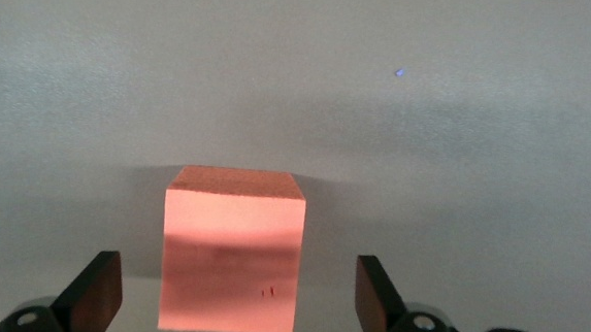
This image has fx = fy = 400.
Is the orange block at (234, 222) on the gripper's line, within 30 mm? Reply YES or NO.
YES.
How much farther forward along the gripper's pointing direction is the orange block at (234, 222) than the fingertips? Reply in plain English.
Along where the gripper points, the separation between its tips and the orange block at (234, 222) is 9 mm.
